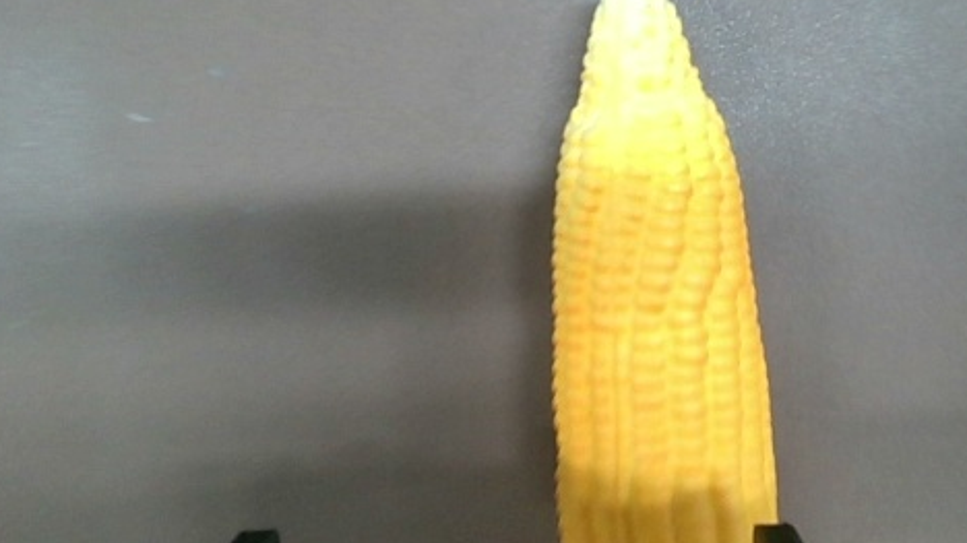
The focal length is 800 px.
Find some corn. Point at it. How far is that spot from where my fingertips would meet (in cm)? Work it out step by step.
Where the fingertips would meet: pixel (520, 539), depth ≈ 16.4 cm
Corn: pixel (662, 395), depth ≈ 16.1 cm
Ahead = object depth - fingertip depth = 16.1 - 16.4 = -0.3 cm
Right of the fingertips ≈ 2.9 cm
Down from the fingertips ≈ -3.0 cm
Distance = √(ahead² + right² + down²) = √((-0.3)² + 2.9² + (-3.0)²) = 4.2 cm
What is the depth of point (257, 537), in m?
0.143
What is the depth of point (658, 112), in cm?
16.3
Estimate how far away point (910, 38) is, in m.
0.187
